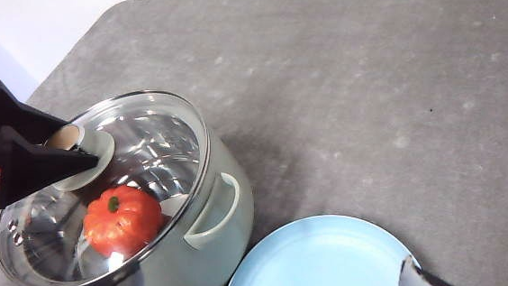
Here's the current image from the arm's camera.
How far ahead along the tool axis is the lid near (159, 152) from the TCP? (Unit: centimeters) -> 36.5 centimeters
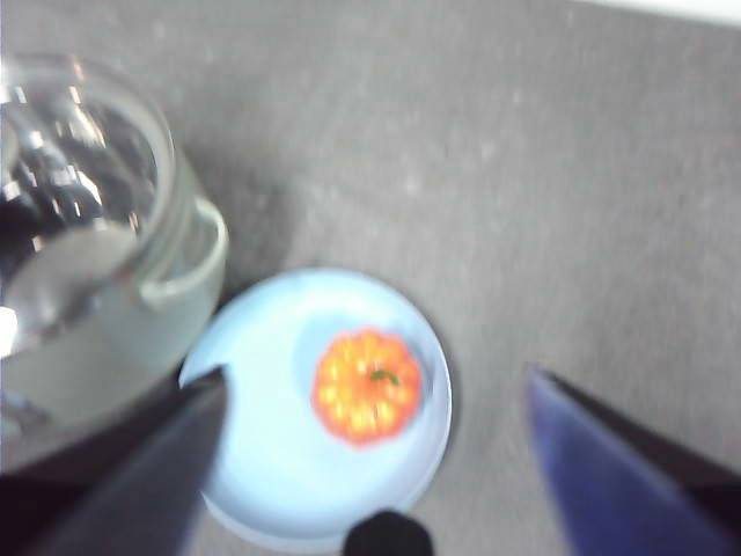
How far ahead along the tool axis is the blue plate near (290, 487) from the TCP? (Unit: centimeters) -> 17.9 centimeters
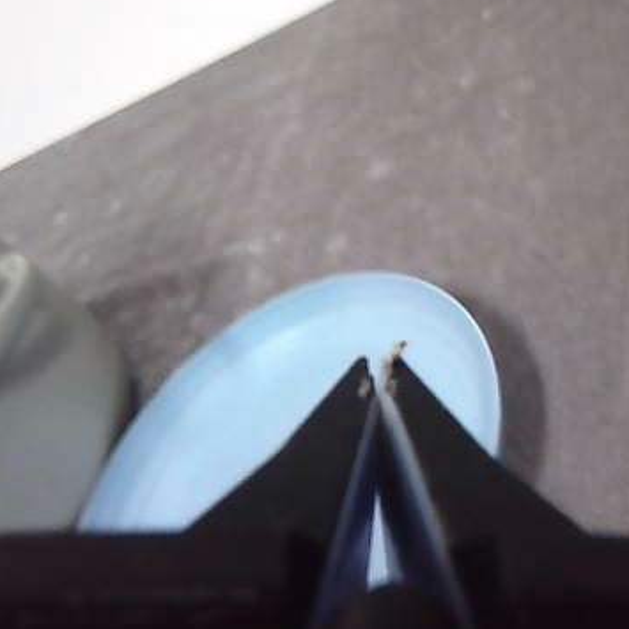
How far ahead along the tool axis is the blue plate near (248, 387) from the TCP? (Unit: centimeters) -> 22.9 centimeters
